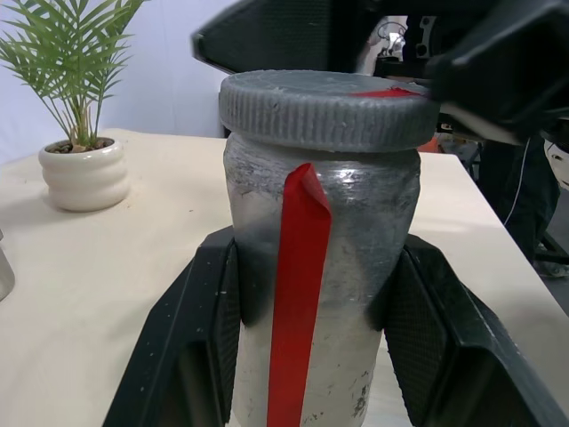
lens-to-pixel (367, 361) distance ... 87 millimetres
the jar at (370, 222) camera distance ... 67 millimetres
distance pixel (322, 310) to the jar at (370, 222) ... 22 millimetres
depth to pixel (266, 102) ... 62 millimetres
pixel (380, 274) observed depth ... 74 millimetres
